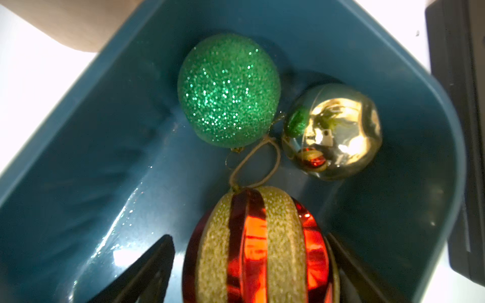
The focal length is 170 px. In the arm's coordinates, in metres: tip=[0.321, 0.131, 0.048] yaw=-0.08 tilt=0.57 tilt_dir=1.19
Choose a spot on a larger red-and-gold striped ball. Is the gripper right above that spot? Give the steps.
Larger red-and-gold striped ball: pixel (257, 246)
Where the gripper would land: (246, 245)
Error right in the picture ~ 0.000 m
Error up in the picture ~ 0.010 m
Picture right, in the arm's axes = (cos(yaw), sin(yaw)) = (cos(-0.08), sin(-0.08)) = (0.997, -0.080)
Picture up, in the arm's axes = (-sin(yaw), cos(yaw)) = (0.080, 0.997)
Move = error right * picture right + error up * picture up = 0.000 * (0.997, -0.080) + 0.010 * (0.080, 0.997) = (0.001, 0.010) m
New position = tip + move = (0.321, 0.131) + (0.001, 0.010) = (0.322, 0.141) m
Distance to move = sqrt(0.001**2 + 0.010**2) = 0.010 m
Lined up (within 0.02 m)? 0.010 < 0.02, so yes
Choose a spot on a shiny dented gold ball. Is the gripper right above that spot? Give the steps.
Shiny dented gold ball: pixel (333, 131)
Where the gripper would land: (246, 245)
Error right in the picture ~ 0.050 m
Error up in the picture ~ 0.060 m
Picture right, in the arm's axes = (cos(yaw), sin(yaw)) = (cos(-0.08), sin(-0.08)) = (0.997, -0.080)
Picture up, in the arm's axes = (-sin(yaw), cos(yaw)) = (0.080, 0.997)
Move = error right * picture right + error up * picture up = 0.050 * (0.997, -0.080) + 0.060 * (0.080, 0.997) = (0.055, 0.056) m
New position = tip + move = (0.321, 0.131) + (0.055, 0.056) = (0.376, 0.187) m
Distance to move = sqrt(0.055**2 + 0.056**2) = 0.078 m
Lined up (within 0.02 m)? 0.078 >= 0.02, so no
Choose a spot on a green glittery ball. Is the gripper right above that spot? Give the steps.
Green glittery ball: pixel (228, 90)
Where the gripper would land: (246, 245)
Error right in the picture ~ -0.012 m
Error up in the picture ~ 0.078 m
Picture right, in the arm's axes = (cos(yaw), sin(yaw)) = (cos(-0.08), sin(-0.08)) = (0.997, -0.080)
Picture up, in the arm's axes = (-sin(yaw), cos(yaw)) = (0.080, 0.997)
Move = error right * picture right + error up * picture up = -0.012 * (0.997, -0.080) + 0.078 * (0.080, 0.997) = (-0.006, 0.079) m
New position = tip + move = (0.321, 0.131) + (-0.006, 0.079) = (0.315, 0.210) m
Distance to move = sqrt((-0.006)**2 + 0.079**2) = 0.079 m
Lined up (within 0.02 m)? 0.079 >= 0.02, so no
